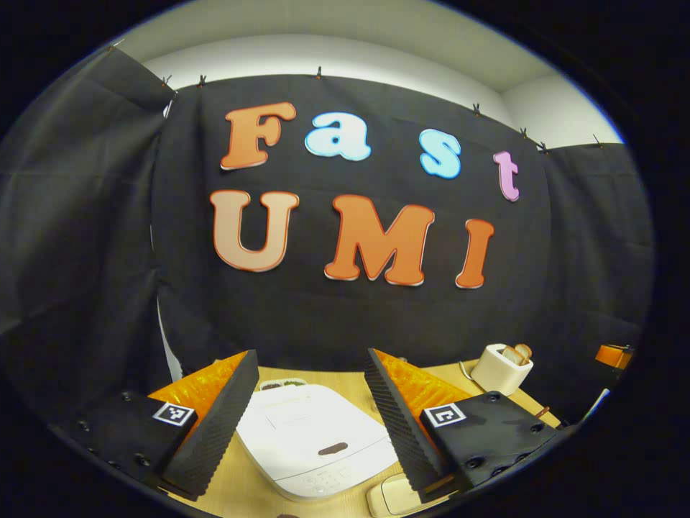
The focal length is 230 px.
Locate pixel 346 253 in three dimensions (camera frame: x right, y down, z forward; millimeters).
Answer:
(4, -20, 748)

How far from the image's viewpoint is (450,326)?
2.760ft

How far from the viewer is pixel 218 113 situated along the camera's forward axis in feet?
2.08

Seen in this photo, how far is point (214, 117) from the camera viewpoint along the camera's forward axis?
24.90 inches

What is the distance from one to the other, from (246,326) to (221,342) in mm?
173

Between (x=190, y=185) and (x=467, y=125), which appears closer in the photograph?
(x=190, y=185)

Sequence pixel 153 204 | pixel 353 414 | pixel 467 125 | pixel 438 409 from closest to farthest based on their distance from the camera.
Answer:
pixel 438 409 < pixel 353 414 < pixel 153 204 < pixel 467 125

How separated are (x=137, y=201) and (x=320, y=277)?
0.75m

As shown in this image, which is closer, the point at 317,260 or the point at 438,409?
the point at 438,409

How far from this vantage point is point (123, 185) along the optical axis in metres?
0.46

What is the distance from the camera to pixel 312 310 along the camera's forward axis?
77.1 centimetres

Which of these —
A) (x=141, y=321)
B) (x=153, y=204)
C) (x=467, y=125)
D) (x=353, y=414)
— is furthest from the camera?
(x=467, y=125)

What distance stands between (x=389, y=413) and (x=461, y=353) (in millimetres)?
1016

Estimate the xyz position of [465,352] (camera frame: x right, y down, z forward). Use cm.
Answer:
(57.2, 47.6, 87.4)

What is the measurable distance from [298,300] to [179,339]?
1.958ft

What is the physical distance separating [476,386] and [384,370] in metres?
0.83

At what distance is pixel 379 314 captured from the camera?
2.611 ft

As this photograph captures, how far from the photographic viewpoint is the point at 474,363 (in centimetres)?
80.7

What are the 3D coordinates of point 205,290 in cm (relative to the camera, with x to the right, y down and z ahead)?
(-54.1, 14.0, 76.9)

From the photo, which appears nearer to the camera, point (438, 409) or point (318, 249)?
point (438, 409)

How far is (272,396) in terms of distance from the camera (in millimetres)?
362

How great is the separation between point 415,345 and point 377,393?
822mm

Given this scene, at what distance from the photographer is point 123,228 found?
490 millimetres
